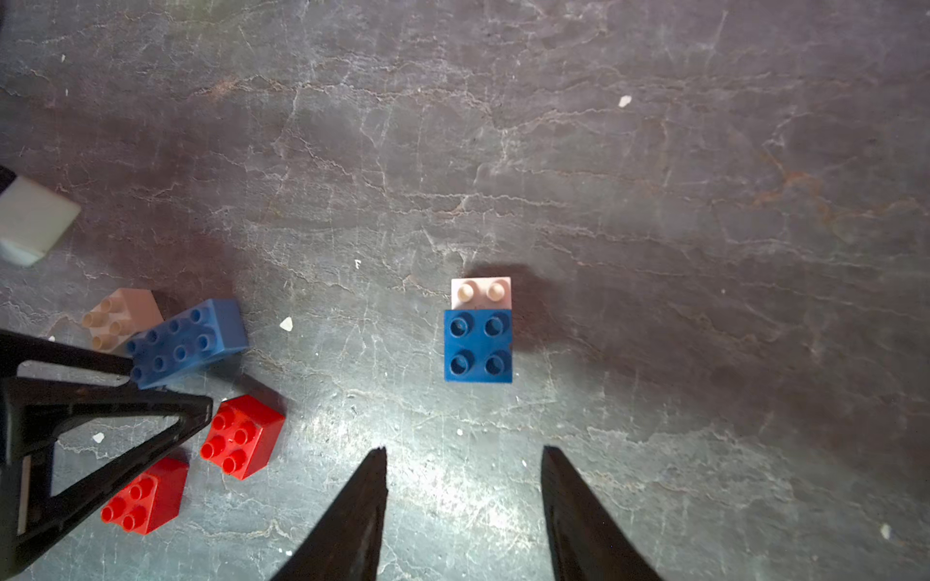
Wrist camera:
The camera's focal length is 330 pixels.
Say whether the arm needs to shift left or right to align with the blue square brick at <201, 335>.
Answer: From what I can see, left.
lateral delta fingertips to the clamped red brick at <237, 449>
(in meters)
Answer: 0.130 m left, more or less.
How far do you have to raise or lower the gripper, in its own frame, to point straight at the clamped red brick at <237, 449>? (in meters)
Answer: In gripper coordinates, the vertical correction needed to align with the clamped red brick at <237, 449> is 0.077 m down.
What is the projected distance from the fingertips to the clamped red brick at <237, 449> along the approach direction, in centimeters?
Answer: I'd say 6.6 cm.
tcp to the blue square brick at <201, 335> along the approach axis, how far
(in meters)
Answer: 0.100 m.
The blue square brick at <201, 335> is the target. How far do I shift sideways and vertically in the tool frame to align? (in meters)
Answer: It's 0.157 m left and 0.026 m down in the gripper's frame.
